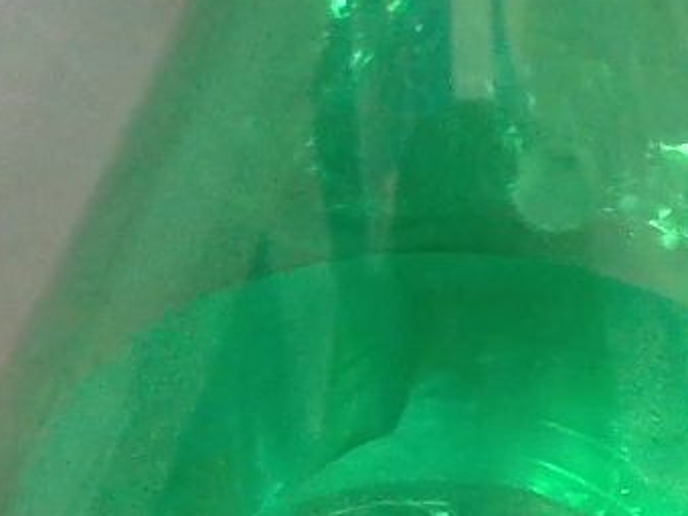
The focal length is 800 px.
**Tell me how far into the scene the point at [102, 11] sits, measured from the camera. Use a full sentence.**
Seen from the camera, the point at [102, 11] lies at a depth of 7.3 centimeters.

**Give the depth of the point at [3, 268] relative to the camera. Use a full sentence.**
The camera sees the point at [3, 268] at a depth of 8.2 centimeters.

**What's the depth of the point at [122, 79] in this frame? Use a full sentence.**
The photo places the point at [122, 79] at a depth of 7.6 centimeters.

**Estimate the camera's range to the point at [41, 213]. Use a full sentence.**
The point at [41, 213] is at a depth of 8.0 centimeters.

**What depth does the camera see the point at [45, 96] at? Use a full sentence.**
The photo places the point at [45, 96] at a depth of 7.6 centimeters.

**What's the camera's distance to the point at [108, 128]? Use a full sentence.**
The range from the camera to the point at [108, 128] is 7.8 centimeters.

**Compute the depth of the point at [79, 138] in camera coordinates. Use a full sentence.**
The range from the camera to the point at [79, 138] is 7.8 centimeters.

